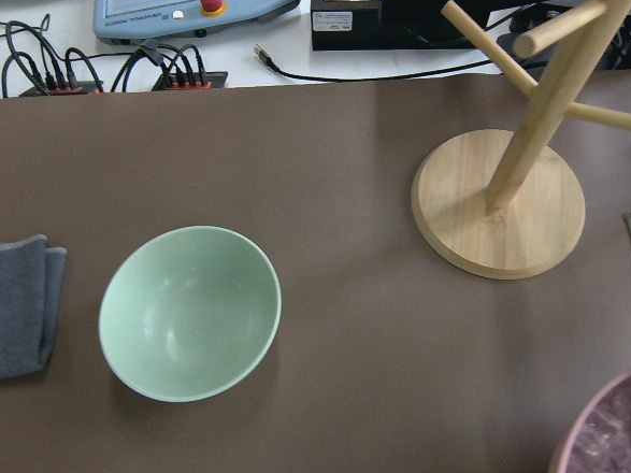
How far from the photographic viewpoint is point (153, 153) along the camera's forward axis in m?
0.461

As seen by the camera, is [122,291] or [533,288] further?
[533,288]

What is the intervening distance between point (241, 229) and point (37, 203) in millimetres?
179

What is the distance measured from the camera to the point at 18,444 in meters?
0.360

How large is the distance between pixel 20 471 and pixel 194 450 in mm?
122

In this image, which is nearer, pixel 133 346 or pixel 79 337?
pixel 133 346

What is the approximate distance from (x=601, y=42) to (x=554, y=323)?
25.1 cm

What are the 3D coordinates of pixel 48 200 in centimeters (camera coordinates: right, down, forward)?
(-23.4, -3.2, 43.4)

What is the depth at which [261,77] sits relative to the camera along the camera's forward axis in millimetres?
639

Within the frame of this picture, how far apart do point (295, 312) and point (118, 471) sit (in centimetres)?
17.3

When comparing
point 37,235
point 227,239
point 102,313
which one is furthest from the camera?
point 37,235

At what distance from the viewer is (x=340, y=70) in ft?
2.135

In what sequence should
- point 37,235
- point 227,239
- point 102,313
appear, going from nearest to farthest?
point 102,313
point 227,239
point 37,235

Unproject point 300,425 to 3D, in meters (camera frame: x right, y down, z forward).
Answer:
(-0.012, 0.144, 0.381)

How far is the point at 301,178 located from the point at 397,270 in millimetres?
121

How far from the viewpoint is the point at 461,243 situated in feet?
1.430

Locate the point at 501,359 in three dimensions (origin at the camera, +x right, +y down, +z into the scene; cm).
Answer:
(15.3, 10.1, 41.2)

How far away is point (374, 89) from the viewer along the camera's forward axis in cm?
50.9

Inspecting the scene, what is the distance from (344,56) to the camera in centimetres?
66.2

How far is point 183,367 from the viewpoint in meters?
0.379

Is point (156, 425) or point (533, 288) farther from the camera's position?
point (533, 288)

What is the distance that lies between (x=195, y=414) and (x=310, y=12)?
1.613ft

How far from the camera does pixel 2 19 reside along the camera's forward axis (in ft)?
2.233
